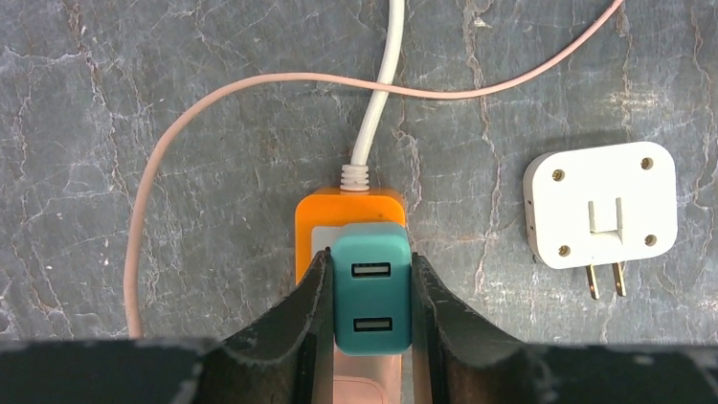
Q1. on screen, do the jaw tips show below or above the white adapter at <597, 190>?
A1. below

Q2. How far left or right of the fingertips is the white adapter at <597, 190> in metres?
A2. right by 0.101

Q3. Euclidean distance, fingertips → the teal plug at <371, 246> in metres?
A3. 0.016

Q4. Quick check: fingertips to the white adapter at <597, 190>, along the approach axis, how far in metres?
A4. 0.047

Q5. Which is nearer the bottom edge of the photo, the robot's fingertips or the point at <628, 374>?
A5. the point at <628, 374>

